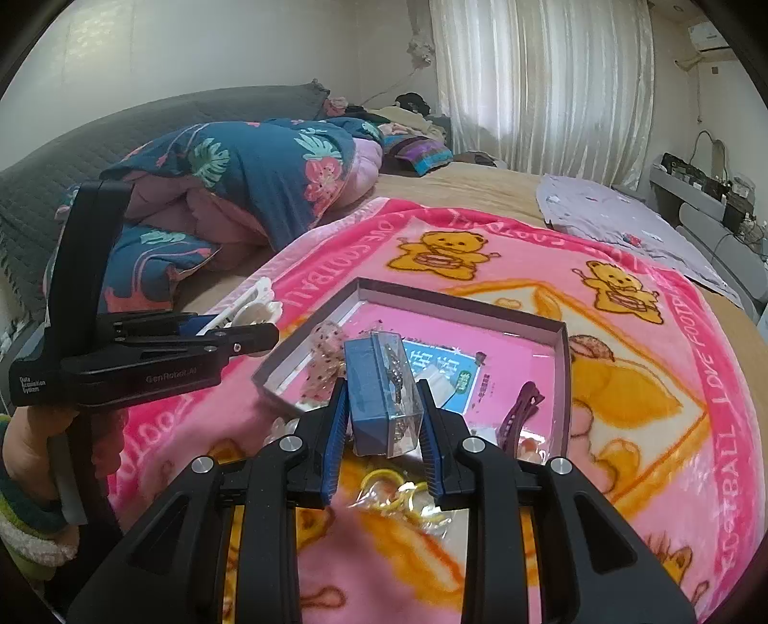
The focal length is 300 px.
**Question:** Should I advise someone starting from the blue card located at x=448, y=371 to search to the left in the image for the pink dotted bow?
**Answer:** Yes

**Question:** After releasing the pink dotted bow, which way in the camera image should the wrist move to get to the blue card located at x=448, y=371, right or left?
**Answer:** Right

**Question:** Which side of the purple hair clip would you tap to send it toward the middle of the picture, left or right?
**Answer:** Right

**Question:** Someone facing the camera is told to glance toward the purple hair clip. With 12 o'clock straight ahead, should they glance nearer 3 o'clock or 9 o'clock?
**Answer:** 9 o'clock

